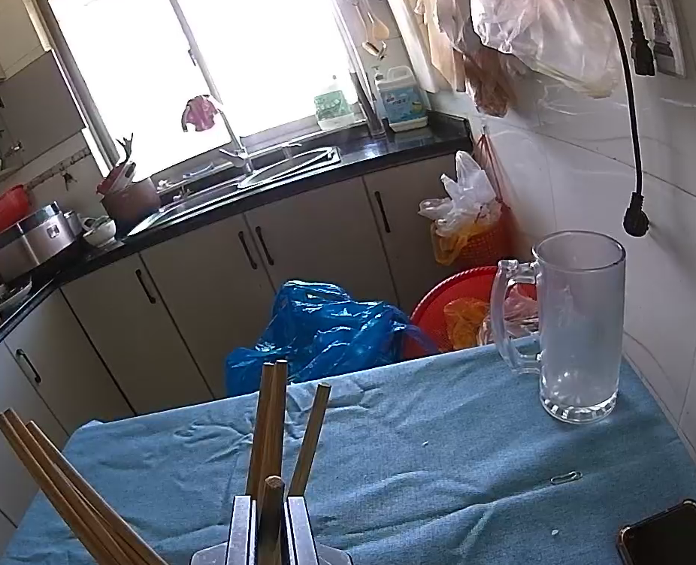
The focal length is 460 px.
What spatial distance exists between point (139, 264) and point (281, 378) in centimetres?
138.2

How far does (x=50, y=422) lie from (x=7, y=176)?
1.267 m

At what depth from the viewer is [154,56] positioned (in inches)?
67.01

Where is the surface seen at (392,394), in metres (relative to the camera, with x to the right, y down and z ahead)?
(0.048, 0.115, 0.474)

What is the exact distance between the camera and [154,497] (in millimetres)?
404

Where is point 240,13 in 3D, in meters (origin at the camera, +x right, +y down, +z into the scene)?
(-0.368, -1.148, 1.655)

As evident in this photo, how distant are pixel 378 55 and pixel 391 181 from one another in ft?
1.935

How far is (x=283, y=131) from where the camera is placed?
1.844 meters

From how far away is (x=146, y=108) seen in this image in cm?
179.3

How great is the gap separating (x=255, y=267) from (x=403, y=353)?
78.1cm

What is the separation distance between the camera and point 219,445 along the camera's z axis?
1.505 feet

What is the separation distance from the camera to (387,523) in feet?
1.068

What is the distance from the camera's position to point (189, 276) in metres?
1.426

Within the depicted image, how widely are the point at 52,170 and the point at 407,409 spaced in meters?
1.985

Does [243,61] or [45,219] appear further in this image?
[243,61]

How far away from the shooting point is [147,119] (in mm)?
1814

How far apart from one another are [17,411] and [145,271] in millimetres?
609

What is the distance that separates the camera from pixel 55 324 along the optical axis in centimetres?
133.1

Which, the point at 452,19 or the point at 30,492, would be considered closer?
the point at 452,19

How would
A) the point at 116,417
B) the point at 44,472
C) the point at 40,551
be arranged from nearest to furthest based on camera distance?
the point at 44,472 < the point at 40,551 < the point at 116,417

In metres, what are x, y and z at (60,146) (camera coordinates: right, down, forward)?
(-1.209, -0.680, 1.706)

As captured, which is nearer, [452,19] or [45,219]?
[452,19]

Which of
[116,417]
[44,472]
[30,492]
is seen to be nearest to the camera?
[44,472]
